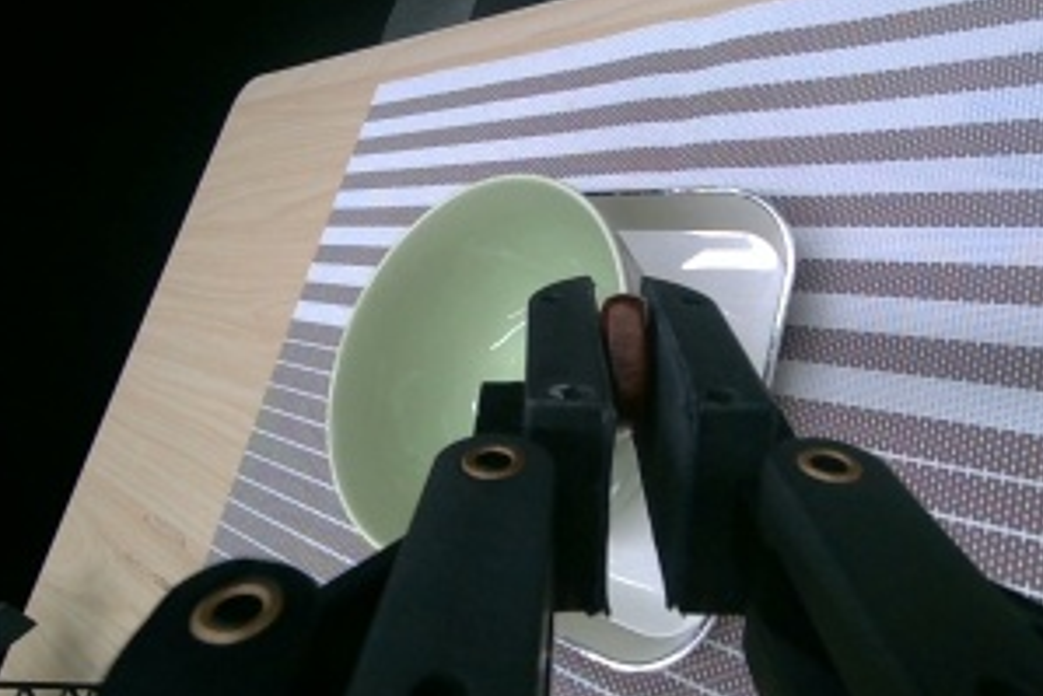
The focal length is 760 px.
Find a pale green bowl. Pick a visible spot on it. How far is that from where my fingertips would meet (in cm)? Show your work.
Where the fingertips would meet: at (598, 327), depth ≈ 11.2 cm
Pale green bowl: at (516, 236), depth ≈ 26.4 cm
Forward = object depth - fingertip depth = 26.4 - 11.2 = 15.2 cm
Right of the fingertips ≈ -1.6 cm
Down from the fingertips ≈ -2.3 cm
Total distance = √(forward² + right² + down²) = √(15.2² + (-1.6)² + (-2.3)²) = 15.5 cm
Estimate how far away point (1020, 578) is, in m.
0.18
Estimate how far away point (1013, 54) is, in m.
0.23
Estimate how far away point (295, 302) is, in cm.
43.4
